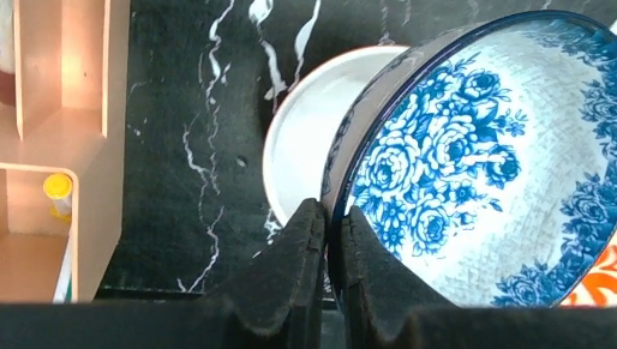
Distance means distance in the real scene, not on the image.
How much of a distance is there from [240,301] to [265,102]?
0.23 meters

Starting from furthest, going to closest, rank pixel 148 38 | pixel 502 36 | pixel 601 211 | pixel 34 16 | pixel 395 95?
pixel 148 38 → pixel 34 16 → pixel 601 211 → pixel 502 36 → pixel 395 95

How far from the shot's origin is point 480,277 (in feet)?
0.63

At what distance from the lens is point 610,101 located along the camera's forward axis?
0.16 metres

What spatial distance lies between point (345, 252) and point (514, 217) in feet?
0.37

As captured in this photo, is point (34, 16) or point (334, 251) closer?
point (334, 251)

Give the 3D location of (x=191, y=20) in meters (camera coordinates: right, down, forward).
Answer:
(-0.061, -0.081, 0.274)

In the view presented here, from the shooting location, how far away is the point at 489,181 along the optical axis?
189mm

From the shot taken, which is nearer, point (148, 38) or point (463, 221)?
point (463, 221)

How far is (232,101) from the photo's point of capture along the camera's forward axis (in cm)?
29.3

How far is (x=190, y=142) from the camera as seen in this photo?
300 mm

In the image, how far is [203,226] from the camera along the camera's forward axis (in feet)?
1.06

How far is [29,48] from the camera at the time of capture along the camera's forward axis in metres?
0.22

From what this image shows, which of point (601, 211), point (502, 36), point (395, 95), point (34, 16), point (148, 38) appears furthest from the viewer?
point (148, 38)

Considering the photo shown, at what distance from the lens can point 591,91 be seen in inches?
6.40

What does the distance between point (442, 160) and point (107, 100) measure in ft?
0.51

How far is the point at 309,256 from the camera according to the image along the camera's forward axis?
0.334ft

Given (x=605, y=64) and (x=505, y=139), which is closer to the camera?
(x=605, y=64)

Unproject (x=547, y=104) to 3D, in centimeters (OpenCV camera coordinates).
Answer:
(8.2, -2.4, 17.2)

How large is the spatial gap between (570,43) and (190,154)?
21.4 centimetres

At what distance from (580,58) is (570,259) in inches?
3.00

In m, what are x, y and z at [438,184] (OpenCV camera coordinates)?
(0.048, 0.003, 0.188)

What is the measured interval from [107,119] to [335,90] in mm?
108
